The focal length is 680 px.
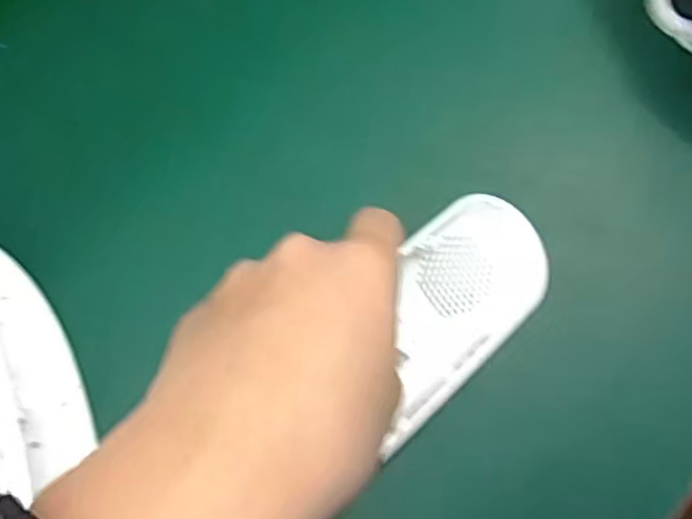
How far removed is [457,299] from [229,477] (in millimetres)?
154

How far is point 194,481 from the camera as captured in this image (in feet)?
0.525

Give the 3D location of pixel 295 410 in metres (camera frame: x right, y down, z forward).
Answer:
(-0.013, 0.038, 0.179)

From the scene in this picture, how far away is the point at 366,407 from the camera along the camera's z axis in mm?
194

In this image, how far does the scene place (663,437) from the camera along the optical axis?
0.989 feet

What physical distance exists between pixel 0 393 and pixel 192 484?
128 mm

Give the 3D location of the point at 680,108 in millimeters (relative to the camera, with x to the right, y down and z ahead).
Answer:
(164, -75, 338)

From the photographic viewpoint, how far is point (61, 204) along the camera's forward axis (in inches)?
14.11

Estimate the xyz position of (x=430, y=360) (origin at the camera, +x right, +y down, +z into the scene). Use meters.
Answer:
(0.034, 0.040, 0.286)

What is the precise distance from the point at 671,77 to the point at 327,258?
228mm

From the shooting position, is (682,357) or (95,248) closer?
(682,357)

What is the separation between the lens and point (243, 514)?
15.9 centimetres

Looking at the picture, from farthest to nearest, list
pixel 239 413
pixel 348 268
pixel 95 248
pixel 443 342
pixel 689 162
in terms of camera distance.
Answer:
pixel 95 248
pixel 689 162
pixel 443 342
pixel 348 268
pixel 239 413

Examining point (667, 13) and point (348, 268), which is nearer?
point (348, 268)

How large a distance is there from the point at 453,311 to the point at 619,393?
8.8cm

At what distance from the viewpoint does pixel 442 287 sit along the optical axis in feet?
0.959

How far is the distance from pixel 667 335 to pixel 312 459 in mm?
212

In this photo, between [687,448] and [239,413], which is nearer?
[239,413]

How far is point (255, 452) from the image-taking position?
16.8 centimetres

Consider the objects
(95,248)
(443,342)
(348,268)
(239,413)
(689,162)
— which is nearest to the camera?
(239,413)

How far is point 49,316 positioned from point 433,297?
170mm

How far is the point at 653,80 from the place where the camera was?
1.126 feet

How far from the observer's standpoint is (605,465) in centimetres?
30.6
